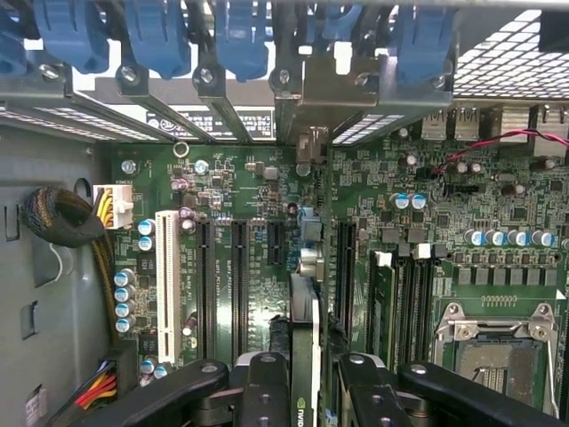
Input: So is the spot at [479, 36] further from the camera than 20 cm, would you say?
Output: Nope.
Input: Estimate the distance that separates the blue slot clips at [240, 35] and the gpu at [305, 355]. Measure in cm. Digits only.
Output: 10.5
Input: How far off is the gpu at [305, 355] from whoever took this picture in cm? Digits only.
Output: 12.7
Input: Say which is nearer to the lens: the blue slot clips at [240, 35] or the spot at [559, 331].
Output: blue slot clips at [240, 35]
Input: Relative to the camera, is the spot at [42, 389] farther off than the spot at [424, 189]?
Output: Nope.
